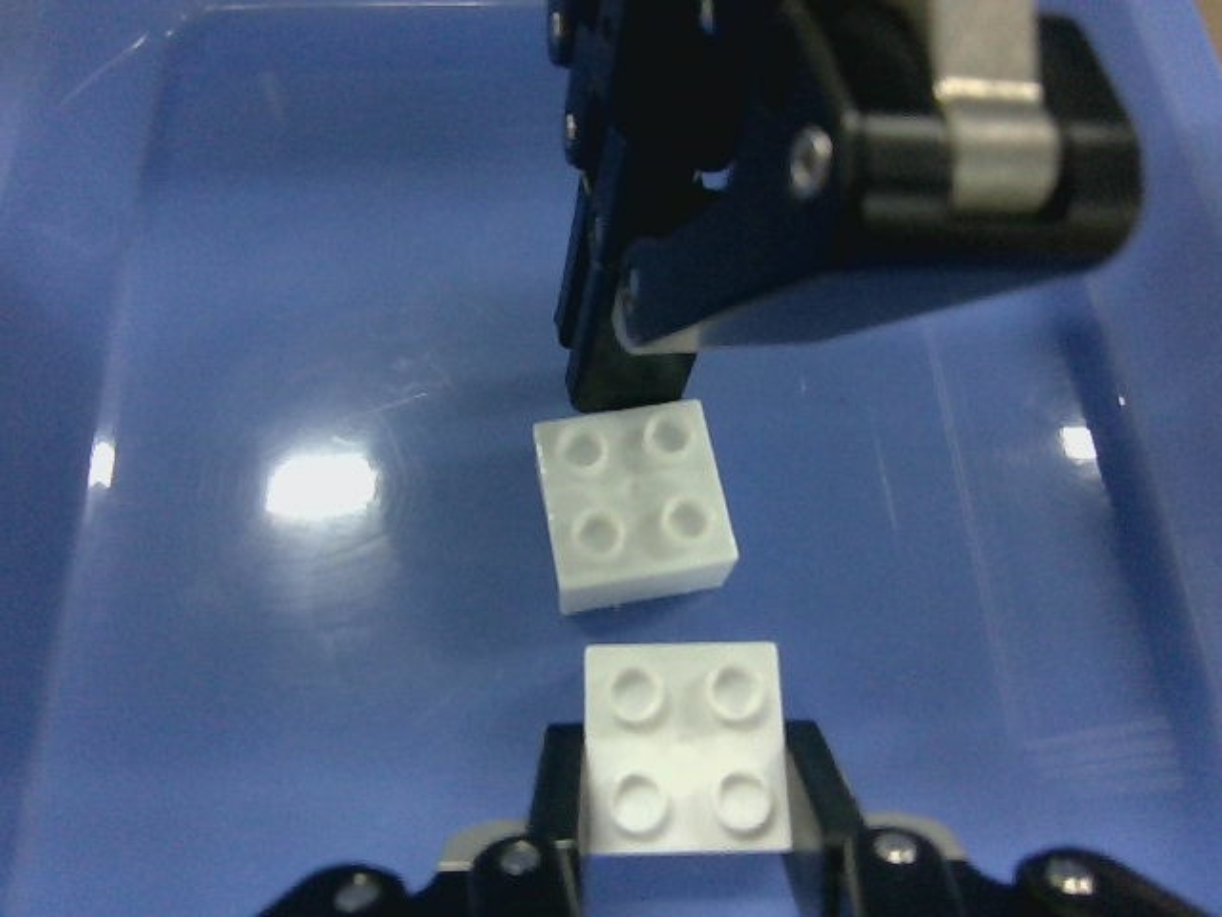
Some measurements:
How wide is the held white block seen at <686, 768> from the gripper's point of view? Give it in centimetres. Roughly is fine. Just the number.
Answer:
3
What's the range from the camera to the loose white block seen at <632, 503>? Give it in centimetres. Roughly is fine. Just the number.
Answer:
16
